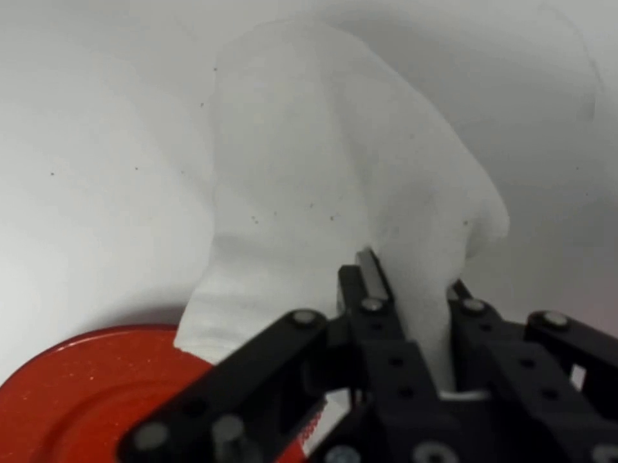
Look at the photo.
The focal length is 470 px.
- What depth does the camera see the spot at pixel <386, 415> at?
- I'd estimate 8.3 cm.
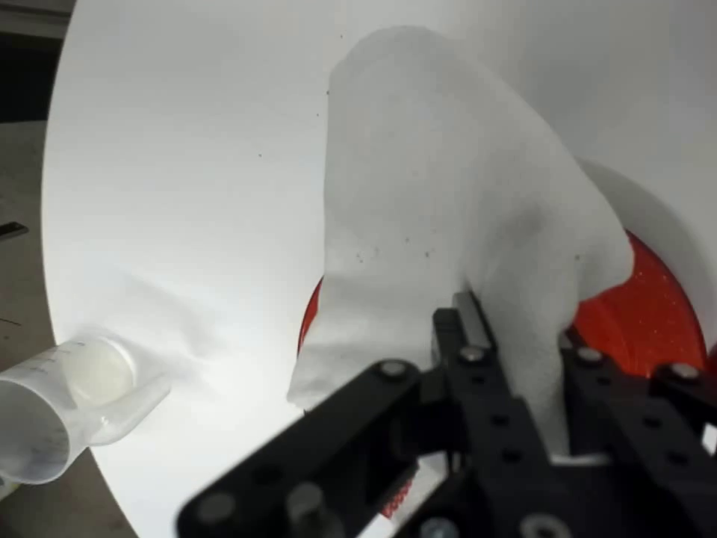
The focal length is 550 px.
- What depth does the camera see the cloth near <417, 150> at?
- I'd estimate 16.7 cm.
